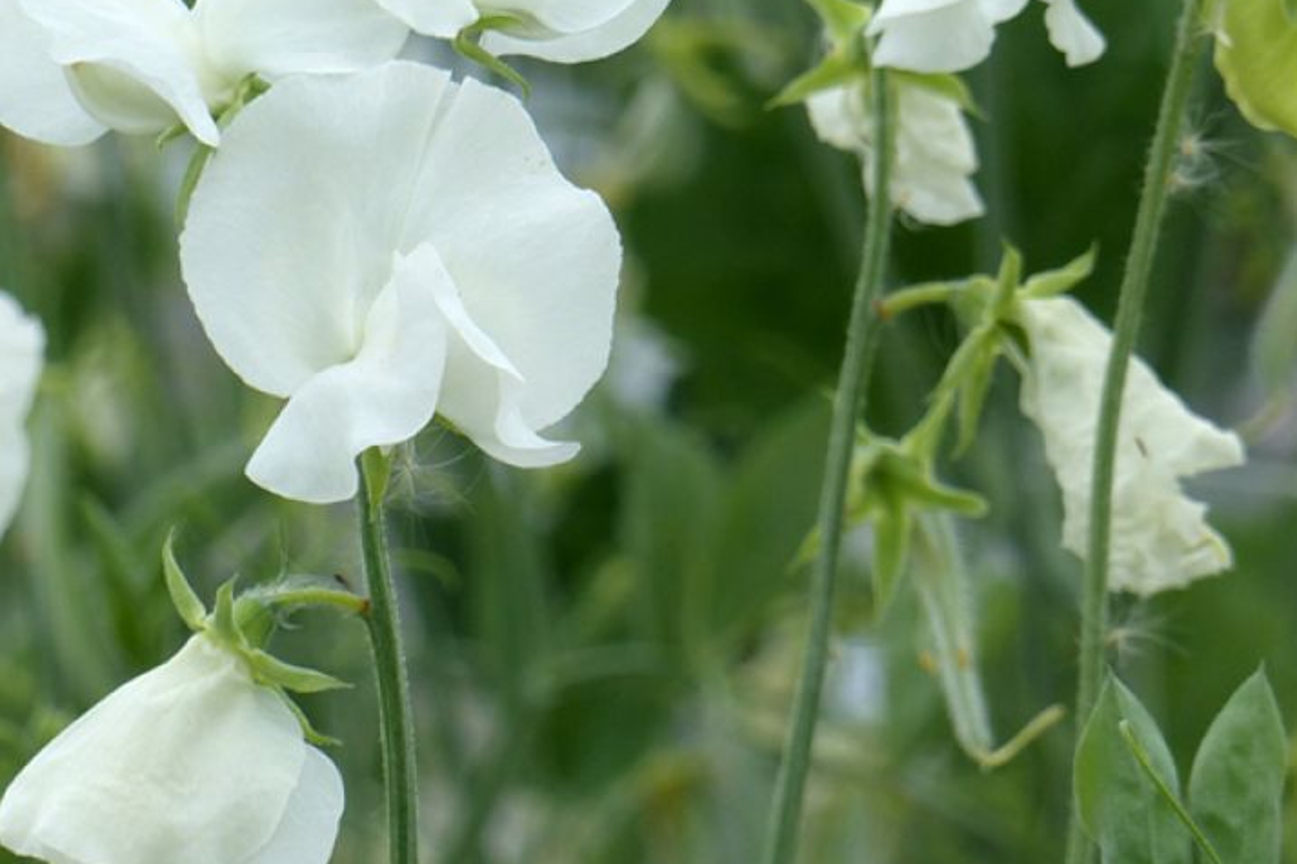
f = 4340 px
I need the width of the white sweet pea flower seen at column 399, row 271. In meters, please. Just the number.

0.043

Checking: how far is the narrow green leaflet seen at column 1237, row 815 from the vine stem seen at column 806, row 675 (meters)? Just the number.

0.050

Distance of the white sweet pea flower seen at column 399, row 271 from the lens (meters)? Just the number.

0.405

